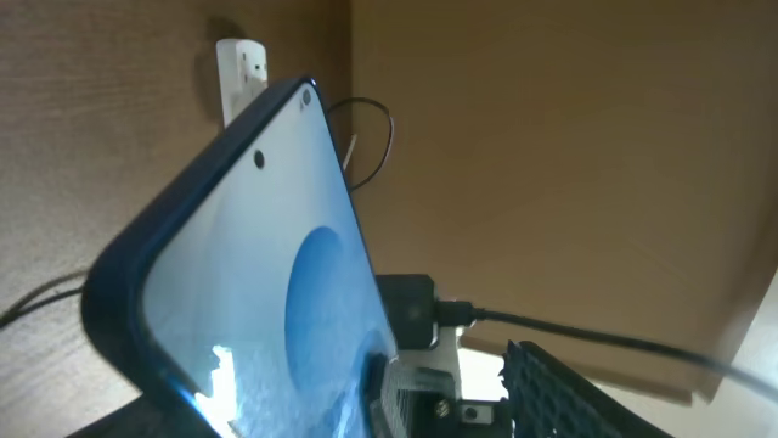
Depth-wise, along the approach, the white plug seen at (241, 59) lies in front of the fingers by 14.7 inches.
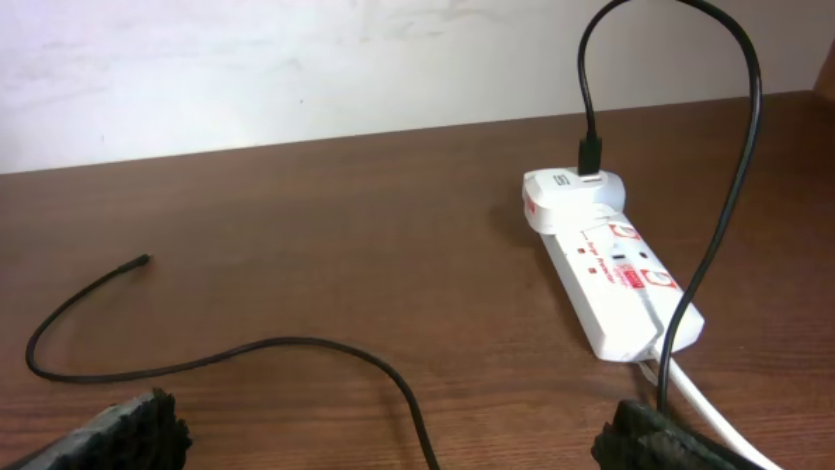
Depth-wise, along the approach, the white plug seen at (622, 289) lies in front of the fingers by 7.3 inches.
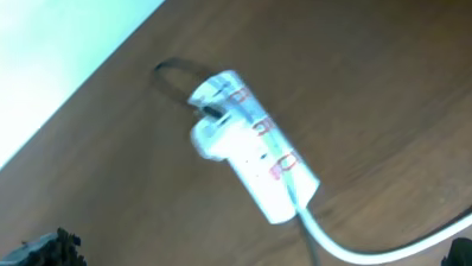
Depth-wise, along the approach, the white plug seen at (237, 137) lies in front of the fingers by 13.1 inches.
